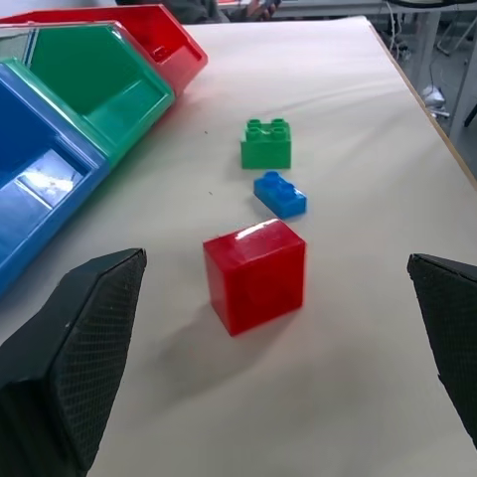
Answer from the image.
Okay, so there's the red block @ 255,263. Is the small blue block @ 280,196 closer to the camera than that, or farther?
farther
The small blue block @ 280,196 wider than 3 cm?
no
